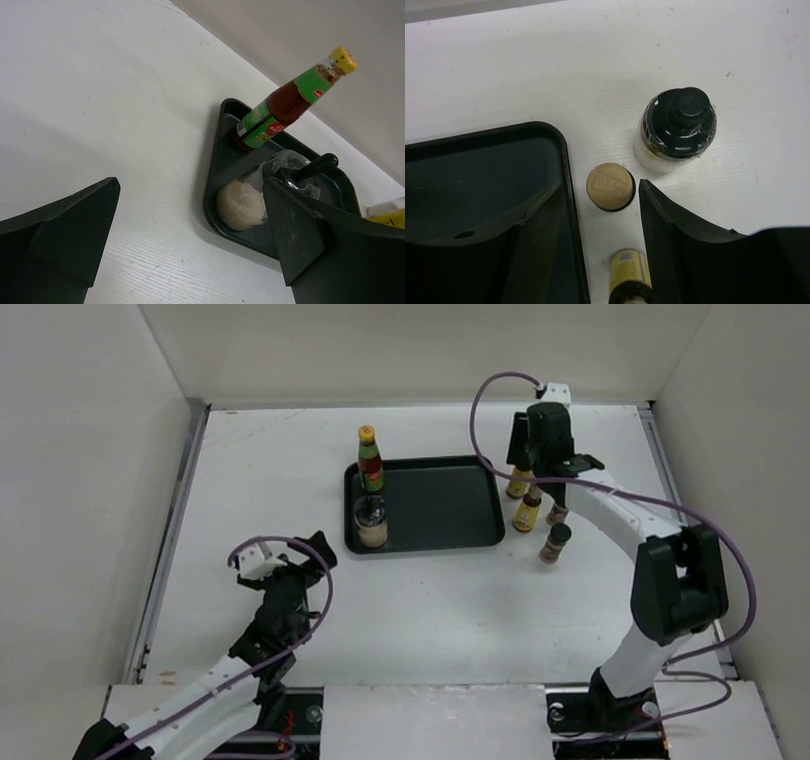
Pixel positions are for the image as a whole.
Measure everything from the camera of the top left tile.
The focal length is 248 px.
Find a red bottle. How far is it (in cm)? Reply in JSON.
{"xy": [278, 107], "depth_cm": 33.3}
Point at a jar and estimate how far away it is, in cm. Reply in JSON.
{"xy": [242, 204], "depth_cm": 29.0}
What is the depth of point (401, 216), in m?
0.44
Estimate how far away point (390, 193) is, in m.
0.66
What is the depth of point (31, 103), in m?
0.25
